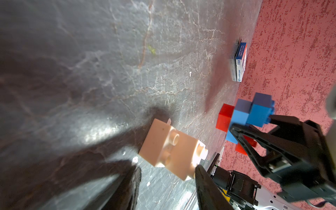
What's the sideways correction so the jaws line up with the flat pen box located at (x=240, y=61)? right 21.4 cm
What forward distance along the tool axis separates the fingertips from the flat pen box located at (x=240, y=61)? 29.7 cm
